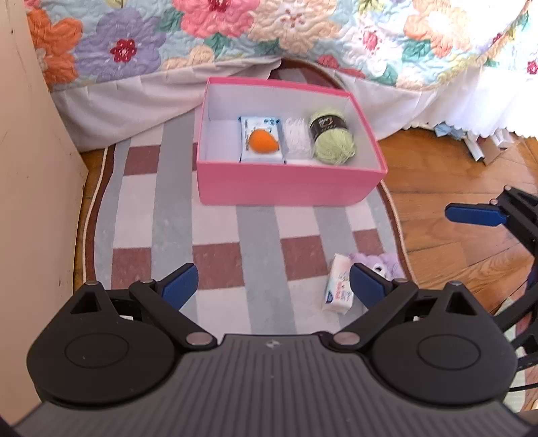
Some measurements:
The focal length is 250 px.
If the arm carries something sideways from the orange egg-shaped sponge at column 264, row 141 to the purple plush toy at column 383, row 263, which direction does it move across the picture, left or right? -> right
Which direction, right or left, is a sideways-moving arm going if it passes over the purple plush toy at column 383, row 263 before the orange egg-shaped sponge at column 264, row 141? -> left
